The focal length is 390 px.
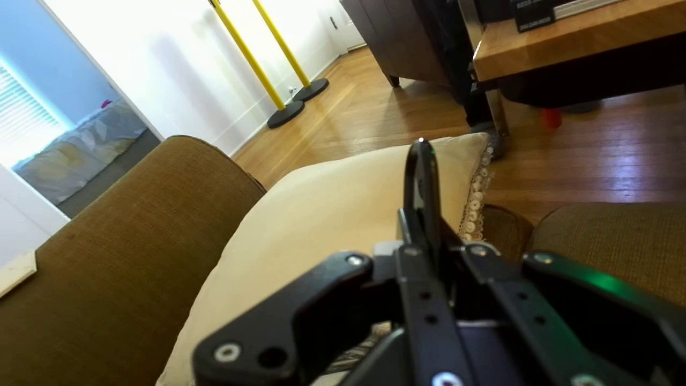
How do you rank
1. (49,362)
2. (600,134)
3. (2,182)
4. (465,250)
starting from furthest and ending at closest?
(2,182) > (600,134) > (49,362) > (465,250)

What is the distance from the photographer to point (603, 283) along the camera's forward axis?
0.357ft

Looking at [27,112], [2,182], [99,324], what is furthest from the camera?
[27,112]

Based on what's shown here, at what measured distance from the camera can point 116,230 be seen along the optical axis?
0.730m

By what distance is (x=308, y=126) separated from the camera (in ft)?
8.820

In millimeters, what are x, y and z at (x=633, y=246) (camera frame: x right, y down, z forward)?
(335, 60, 459)

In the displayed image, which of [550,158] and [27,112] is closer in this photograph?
[550,158]

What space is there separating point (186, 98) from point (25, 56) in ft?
5.082

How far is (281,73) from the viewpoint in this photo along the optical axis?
3.296 m

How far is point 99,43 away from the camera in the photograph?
2392mm

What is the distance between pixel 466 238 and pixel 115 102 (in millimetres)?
3687

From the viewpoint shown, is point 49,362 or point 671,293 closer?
point 671,293

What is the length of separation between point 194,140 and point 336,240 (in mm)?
541

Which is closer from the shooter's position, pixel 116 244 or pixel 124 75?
pixel 116 244

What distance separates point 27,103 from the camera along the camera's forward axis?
3.204m

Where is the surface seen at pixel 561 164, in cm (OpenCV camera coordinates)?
(71.2, -9.8, 129.7)

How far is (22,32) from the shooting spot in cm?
313.1

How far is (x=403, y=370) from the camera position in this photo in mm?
80

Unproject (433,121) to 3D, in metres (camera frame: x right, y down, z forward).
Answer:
(0.422, -0.348, 1.886)

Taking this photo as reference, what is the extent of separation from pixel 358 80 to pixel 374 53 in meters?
0.650

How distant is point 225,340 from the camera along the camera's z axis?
0.087 metres

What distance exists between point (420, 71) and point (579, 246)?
1524 mm

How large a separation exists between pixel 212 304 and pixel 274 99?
2790mm
